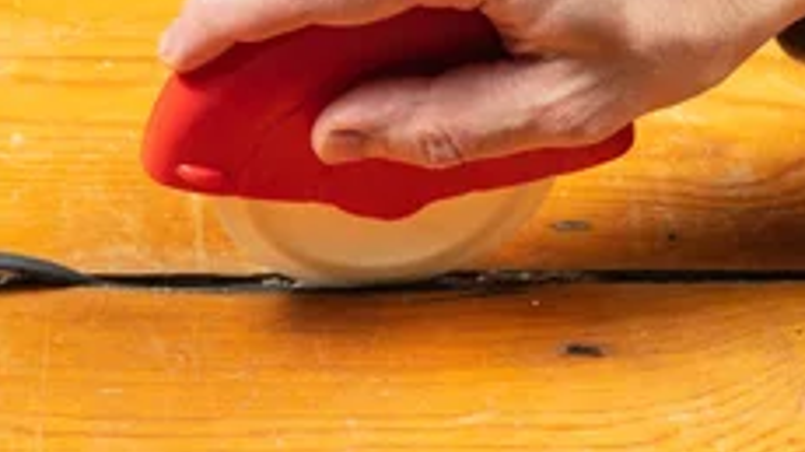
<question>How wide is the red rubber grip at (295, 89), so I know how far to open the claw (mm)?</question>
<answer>44 mm</answer>
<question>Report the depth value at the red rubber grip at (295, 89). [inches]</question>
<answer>33.0 in</answer>
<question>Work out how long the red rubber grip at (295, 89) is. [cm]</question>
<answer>12.0 cm</answer>
